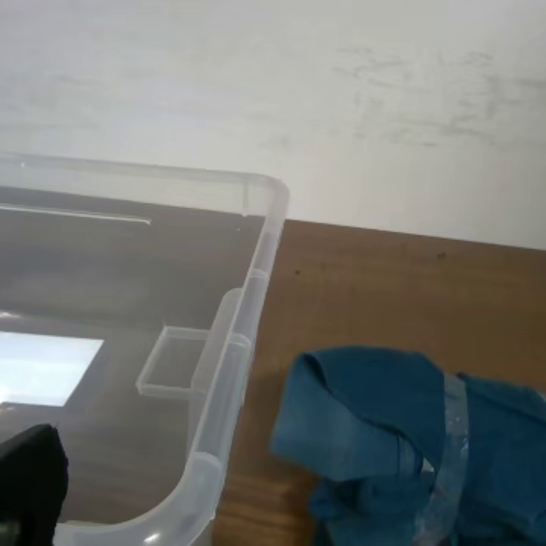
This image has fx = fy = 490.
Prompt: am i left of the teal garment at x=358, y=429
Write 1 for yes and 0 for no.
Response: 1

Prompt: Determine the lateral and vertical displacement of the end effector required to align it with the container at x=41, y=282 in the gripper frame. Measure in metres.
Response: The in-plane displacement from the gripper axis to the container at x=41, y=282 amounts to 0.205 m to the left and 0.098 m down.

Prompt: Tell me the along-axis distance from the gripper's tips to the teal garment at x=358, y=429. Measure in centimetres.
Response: Approximately 11.8 cm.

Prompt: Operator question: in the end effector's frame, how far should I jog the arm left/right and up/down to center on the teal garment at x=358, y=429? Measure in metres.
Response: Shift 0.029 m to the right and 0.102 m down.

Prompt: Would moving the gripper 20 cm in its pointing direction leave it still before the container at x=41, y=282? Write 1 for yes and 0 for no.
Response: 1

